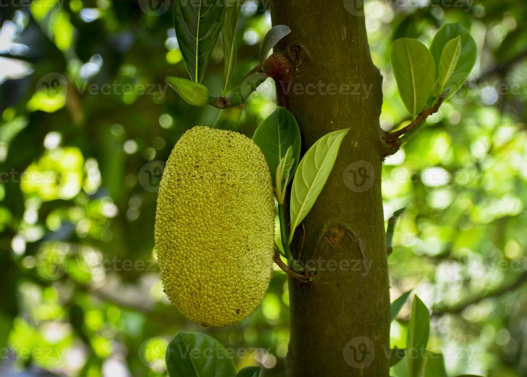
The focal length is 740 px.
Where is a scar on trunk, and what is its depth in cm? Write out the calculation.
Location: (339, 238)
Edge pixels: (319, 235), (362, 242)
Apparent size = sqrt((362 - 319)^2 + (242 - 235)^2) = 44 px
Actual size: about 5.8 cm
Distance = focal length * actual size / apparent size = 740 * 5.8 / 44 = 97.5 cm
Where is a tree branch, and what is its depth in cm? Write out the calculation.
Location: (255, 80)
Edge pixels: (217, 107), (287, 60)
Apparent size = sqrt((287 - 217)^2 + (107 - 60)^2) = 84 px
Actual size: about 11.0 cm
Distance = focal length * actual size / apparent size = 740 * 11.0 / 84 = 96.9 cm
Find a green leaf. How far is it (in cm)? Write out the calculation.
Location: (313, 175)
Edge pixels: (288, 241), (334, 131)
Apparent size = sqrt((334 - 288)^2 + (241 - 131)^2) = 119 px
Actual size: about 15.1 cm
Distance = focal length * actual size / apparent size = 740 * 15.1 / 119 = 93.9 cm
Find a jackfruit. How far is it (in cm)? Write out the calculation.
Location: (216, 227)
Edge pixels: (214, 129), (216, 325)
Apparent size = sqrt((216 - 214)^2 + (325 - 129)^2) = 196 px
Actual size: about 24.1 cm
Distance = focal length * actual size / apparent size = 740 * 24.1 / 196 = 91.0 cm
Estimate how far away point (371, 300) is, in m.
0.994
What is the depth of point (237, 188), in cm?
91.5
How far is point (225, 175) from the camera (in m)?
0.917
